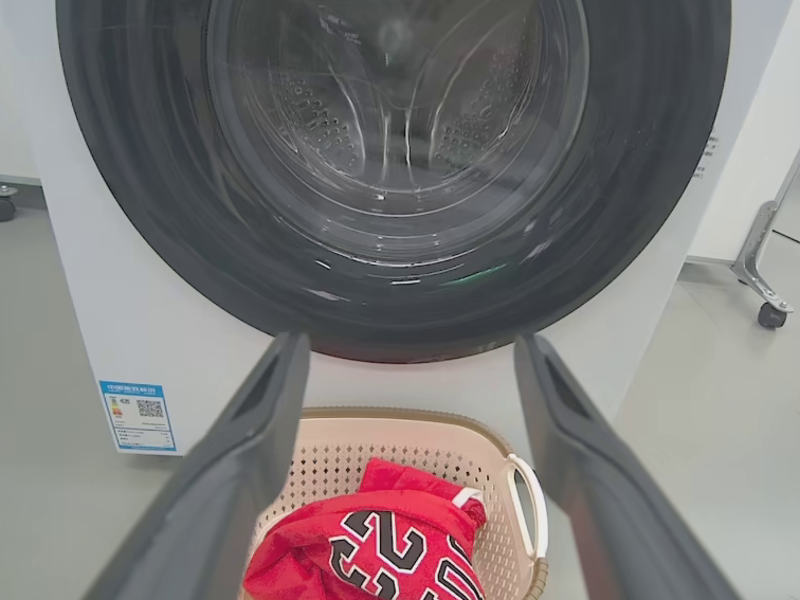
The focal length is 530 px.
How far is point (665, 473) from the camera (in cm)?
70.5
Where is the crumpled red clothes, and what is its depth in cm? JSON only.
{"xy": [367, 560], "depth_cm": 45.6}
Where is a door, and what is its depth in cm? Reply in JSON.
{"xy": [653, 135], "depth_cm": 40.2}
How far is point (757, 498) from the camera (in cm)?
68.8
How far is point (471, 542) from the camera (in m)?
0.485
